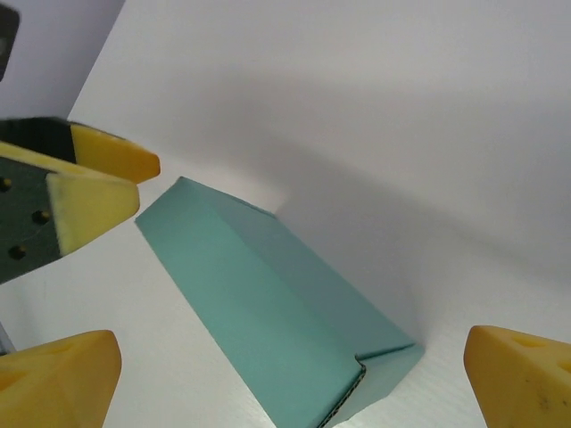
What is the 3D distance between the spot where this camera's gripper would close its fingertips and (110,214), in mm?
99

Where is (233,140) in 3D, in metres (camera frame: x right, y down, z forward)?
(-0.052, -0.070, 0.335)

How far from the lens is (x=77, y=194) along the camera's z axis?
0.444 feet

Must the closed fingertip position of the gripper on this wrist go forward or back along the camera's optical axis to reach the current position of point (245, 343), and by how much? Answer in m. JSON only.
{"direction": "forward", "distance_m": 0.043}

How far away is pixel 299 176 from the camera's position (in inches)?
11.16

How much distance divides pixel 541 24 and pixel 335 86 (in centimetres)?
14.1

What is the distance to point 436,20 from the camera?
0.853 ft

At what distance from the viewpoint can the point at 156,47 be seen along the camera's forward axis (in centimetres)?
45.9

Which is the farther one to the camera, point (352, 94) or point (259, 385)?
point (352, 94)

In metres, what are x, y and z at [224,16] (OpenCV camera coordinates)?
(-0.073, -0.228, 0.401)

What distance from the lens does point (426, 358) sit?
0.202 m

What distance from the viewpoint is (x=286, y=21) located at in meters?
0.344

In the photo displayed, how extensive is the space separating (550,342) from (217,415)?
0.246 meters

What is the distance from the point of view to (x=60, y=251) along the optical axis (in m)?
0.133

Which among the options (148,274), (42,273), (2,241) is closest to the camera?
(2,241)

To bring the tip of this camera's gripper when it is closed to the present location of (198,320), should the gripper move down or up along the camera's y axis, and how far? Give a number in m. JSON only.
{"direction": "down", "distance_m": 0.055}

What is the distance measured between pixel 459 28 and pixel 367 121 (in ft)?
0.300

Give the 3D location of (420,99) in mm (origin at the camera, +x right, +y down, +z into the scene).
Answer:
(96, -82, 249)

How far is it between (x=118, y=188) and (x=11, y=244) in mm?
43

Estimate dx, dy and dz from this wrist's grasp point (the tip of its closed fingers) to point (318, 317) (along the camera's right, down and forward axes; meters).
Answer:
(0.010, 0.003, 0.036)

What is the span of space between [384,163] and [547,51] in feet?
0.388

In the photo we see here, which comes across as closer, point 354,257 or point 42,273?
point 354,257

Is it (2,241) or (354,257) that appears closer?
(2,241)

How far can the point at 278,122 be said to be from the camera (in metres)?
0.311

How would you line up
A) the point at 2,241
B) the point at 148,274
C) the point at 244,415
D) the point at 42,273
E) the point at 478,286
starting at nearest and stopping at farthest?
1. the point at 2,241
2. the point at 478,286
3. the point at 244,415
4. the point at 148,274
5. the point at 42,273

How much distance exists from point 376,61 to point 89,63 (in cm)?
53.6

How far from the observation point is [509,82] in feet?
0.726
